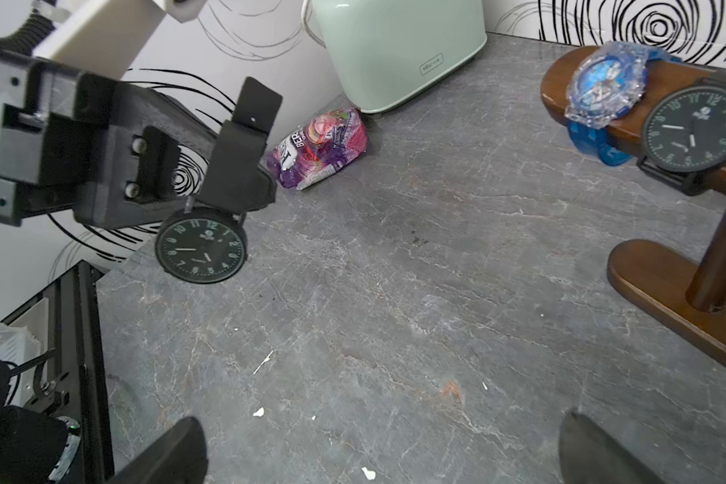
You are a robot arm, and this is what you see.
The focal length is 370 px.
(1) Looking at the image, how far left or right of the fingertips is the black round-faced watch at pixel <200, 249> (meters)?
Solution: 0.091 m left.
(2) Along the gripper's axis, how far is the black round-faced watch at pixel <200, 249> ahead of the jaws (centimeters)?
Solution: 9.1 cm.
